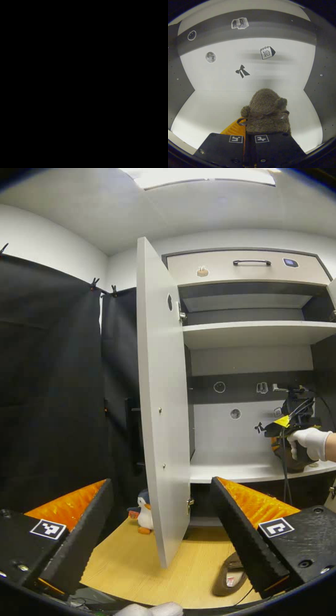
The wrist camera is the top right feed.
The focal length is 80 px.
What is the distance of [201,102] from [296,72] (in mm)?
366

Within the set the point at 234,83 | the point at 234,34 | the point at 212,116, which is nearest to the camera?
the point at 234,34

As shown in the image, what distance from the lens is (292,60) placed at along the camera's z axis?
0.617 ft

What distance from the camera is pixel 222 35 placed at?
0.483ft

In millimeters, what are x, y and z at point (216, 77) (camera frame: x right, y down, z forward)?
(-122, -26, 239)

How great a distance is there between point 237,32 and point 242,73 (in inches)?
5.53

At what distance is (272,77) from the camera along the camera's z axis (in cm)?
23.1

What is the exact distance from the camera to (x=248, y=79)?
9.51 inches

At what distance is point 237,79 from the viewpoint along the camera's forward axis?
244mm

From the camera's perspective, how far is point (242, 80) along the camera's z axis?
244 millimetres

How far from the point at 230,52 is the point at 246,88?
15.0 centimetres

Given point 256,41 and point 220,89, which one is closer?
point 256,41

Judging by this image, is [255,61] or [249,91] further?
[249,91]

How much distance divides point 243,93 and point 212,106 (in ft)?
0.41

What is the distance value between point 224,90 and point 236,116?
0.14m

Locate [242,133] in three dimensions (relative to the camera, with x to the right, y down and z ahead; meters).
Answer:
(-0.012, 0.075, 0.078)

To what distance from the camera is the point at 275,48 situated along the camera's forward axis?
0.17 meters

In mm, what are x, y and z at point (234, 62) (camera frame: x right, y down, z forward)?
(-50, -71, 203)

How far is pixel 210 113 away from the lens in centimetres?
19.4

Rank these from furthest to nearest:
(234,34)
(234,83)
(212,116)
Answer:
1. (234,83)
2. (212,116)
3. (234,34)

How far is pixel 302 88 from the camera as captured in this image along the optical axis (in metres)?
0.25

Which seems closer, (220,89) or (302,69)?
(302,69)

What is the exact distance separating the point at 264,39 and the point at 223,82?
8.15 inches
